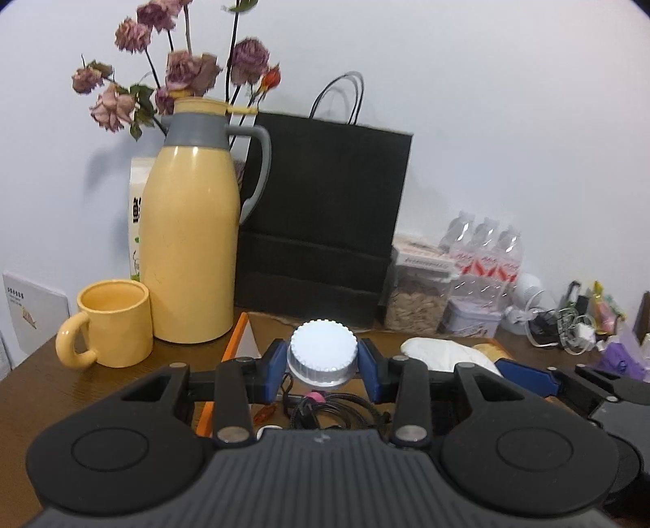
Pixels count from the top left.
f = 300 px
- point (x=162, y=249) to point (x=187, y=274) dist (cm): 4.3
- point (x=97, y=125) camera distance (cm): 50.8
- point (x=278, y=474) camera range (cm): 4.7
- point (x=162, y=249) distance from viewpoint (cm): 32.4
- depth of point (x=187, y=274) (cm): 34.0
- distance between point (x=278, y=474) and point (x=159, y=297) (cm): 35.0
